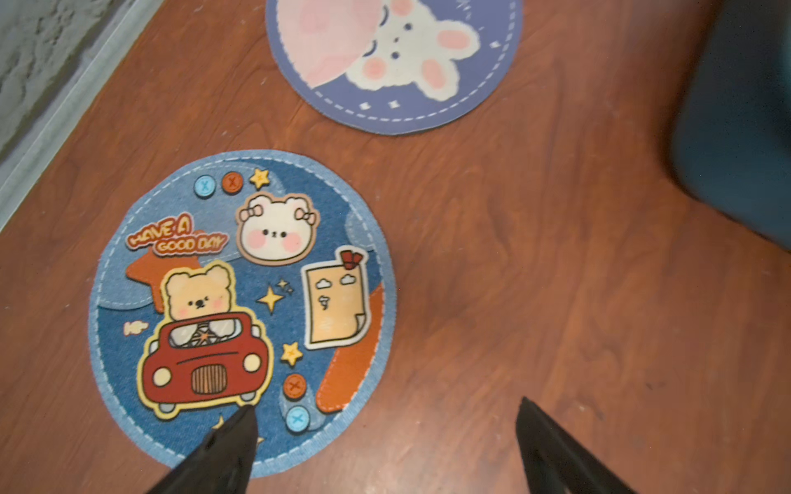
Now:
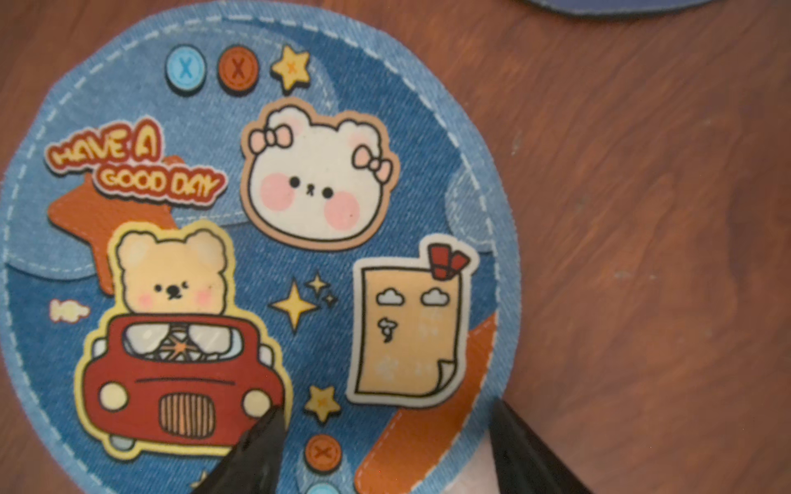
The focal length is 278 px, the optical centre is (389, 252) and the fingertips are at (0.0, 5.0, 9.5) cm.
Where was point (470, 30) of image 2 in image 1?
[346, 148]
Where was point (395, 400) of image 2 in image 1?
[333, 343]
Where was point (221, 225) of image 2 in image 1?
[226, 261]
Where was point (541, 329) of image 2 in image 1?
[409, 287]
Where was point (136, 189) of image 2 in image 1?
[178, 250]
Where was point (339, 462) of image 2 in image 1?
[305, 390]
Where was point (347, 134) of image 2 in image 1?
[291, 204]
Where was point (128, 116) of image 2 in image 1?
[174, 213]
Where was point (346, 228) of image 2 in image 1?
[295, 250]
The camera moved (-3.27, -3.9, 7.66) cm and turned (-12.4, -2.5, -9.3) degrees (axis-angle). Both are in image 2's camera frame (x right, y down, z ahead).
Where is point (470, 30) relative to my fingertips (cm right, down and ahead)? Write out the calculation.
Match in image 1: (346, 148)
Lens distortion: small
With the camera's turn undone = (346, 148) rotated by (12.4, 2.5, 9.3) degrees = (379, 68)
Shift in x = 379 - 470 = -91 px
Pixels from centre = 379 - 389 = -10 px
Depth = (focal length * move right - pixels from centre * move ahead) / shift = (278 * (-3.27) - (-10) * 7.66) / (-91) = (-909.06 - (-76.6)) / (-91) = -832.46 / (-91) = 9.1 cm
Right of the camera: about 2.7 cm
Down from the camera: about -6.9 cm
Offset = (right, down, depth) - fingertips = (2.7, -6.9, 9.1) - (0.0, 5.0, 9.5) = (2.7, -11.9, -0.4) cm
Would closing now pinch that exact spot? no
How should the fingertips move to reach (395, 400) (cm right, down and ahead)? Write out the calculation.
Match in image 1: (333, 343)
Lens distortion: small
With the camera's turn undone = (333, 343) rotated by (12.4, 2.5, 9.3) degrees = (339, 271)
Shift in y = 271 - 400 = -129 px
Pixels from centre = 271 - 252 = 19 px
Depth = (focal length * move down - pixels from centre * move ahead) / shift = (278 * (-3.9) - 19 * 7.66) / (-129) = (-1084.2 - 145.54) / (-129) = -1229.74 / (-129) = 9.5 cm
Right of the camera: about 0.2 cm
Down from the camera: about 4.7 cm
Offset = (right, down, depth) - fingertips = (0.2, 4.7, 9.5) - (0.0, 5.0, 9.5) = (0.2, -0.3, 0.0) cm
Would closing now pinch that exact spot? yes
